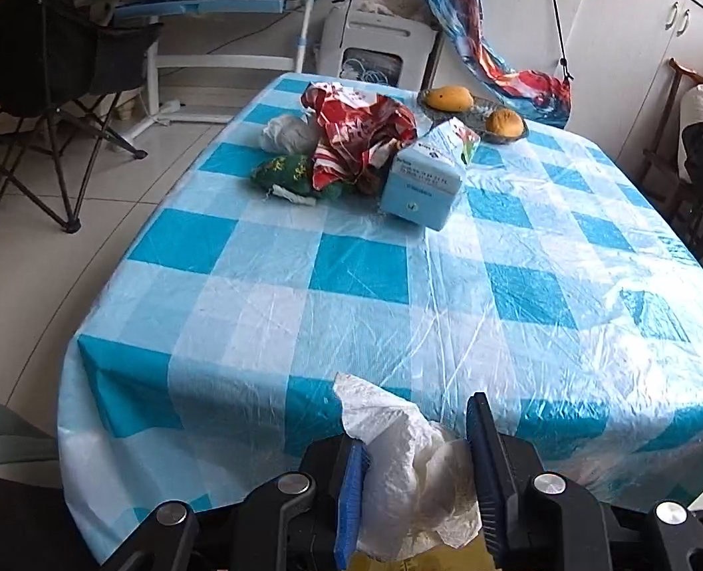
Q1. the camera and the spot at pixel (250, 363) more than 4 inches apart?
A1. yes

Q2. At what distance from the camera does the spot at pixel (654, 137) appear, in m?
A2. 1.166

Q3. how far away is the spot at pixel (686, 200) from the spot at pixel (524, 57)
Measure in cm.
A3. 72.4

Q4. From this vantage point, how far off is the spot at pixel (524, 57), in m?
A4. 1.112

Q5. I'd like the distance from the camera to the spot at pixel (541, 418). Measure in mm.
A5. 174

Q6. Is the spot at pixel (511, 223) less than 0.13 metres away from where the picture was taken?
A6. no

